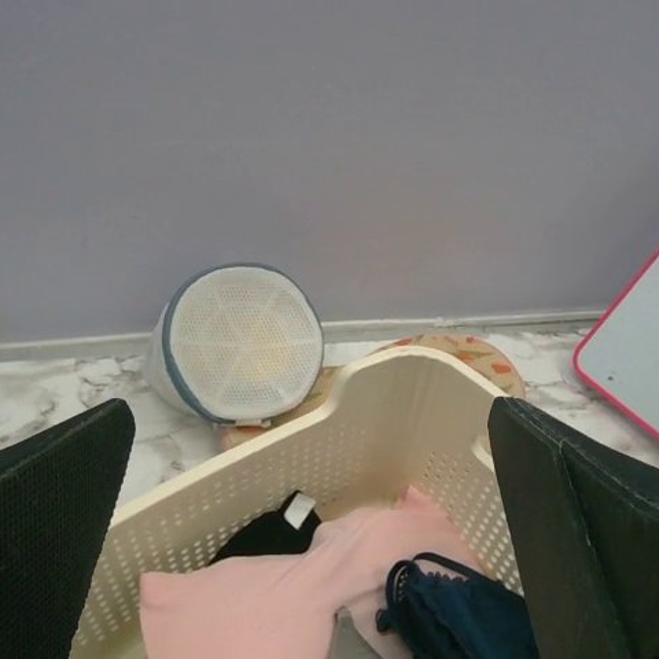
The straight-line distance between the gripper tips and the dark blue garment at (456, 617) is 11.2 inches.
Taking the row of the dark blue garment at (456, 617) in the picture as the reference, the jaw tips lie above it.
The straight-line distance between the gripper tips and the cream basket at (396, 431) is 13.5 inches.
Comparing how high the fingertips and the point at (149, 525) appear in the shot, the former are higher.
